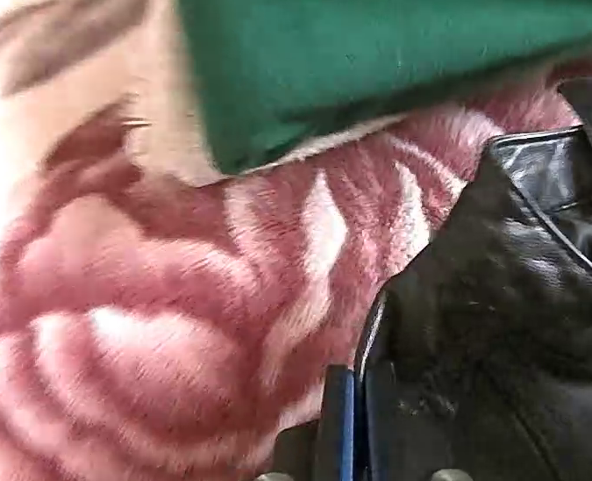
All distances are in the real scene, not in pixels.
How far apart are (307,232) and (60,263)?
0.135 m

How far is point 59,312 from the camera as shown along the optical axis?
25.6 centimetres

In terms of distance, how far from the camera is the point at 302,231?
0.242 meters

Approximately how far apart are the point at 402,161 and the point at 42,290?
19.7cm

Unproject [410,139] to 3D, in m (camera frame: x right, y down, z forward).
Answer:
(0.053, -0.047, 0.243)

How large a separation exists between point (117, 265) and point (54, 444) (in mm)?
96

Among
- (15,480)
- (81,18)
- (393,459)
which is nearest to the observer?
(393,459)

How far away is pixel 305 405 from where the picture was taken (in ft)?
0.692

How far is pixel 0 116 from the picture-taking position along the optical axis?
1.075 feet

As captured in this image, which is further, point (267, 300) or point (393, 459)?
point (267, 300)

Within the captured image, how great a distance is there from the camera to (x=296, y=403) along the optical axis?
0.212 meters

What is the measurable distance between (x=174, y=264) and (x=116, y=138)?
0.294ft

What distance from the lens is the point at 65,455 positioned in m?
0.228

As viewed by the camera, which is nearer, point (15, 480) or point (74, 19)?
point (15, 480)

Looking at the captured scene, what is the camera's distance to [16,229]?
28.4cm

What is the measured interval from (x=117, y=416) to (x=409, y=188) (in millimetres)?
170

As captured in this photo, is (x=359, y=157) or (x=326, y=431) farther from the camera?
(x=359, y=157)

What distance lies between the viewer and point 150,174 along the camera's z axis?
27.2cm

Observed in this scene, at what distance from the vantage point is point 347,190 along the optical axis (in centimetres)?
24.3

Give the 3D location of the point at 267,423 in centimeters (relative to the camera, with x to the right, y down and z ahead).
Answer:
(-1.3, 7.5, 21.2)

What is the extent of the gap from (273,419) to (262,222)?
9.0cm

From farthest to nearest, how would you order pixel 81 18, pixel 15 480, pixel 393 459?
1. pixel 81 18
2. pixel 15 480
3. pixel 393 459

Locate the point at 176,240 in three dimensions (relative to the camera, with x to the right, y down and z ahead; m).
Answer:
(-0.058, 0.000, 0.255)
